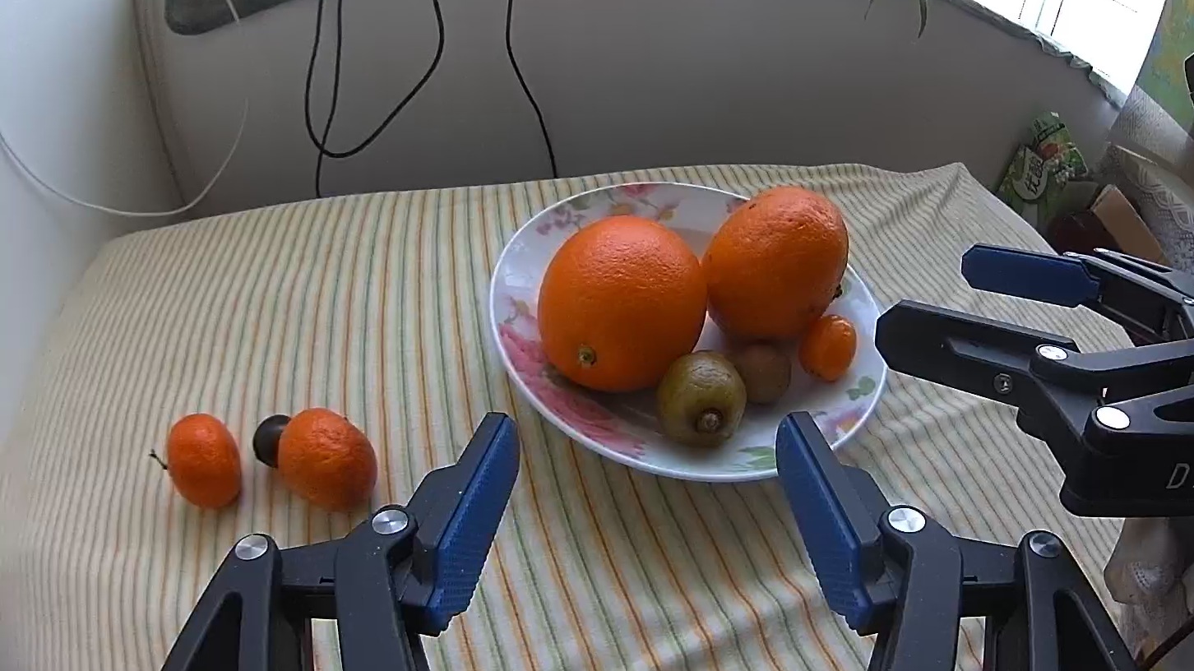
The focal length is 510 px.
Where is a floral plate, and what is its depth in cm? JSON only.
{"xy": [527, 270], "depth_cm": 22.2}
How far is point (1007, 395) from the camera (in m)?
0.089
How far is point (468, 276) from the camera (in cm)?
25.1
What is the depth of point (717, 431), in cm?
16.1
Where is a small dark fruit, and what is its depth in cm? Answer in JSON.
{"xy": [270, 439], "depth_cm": 14.7}
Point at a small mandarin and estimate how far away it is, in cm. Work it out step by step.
Position in the image: (829, 349)
Opposite edges: (814, 377), (842, 317)
Size in the image = √((842 − 814)² + (377 − 317)²) = 66 px
Real size ≈ 2.7 cm
Depth = focal length × real size / size in the image = 510 × 2.7 / 66 = 20.9 cm
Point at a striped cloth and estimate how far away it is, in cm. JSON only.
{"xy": [617, 608], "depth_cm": 14.2}
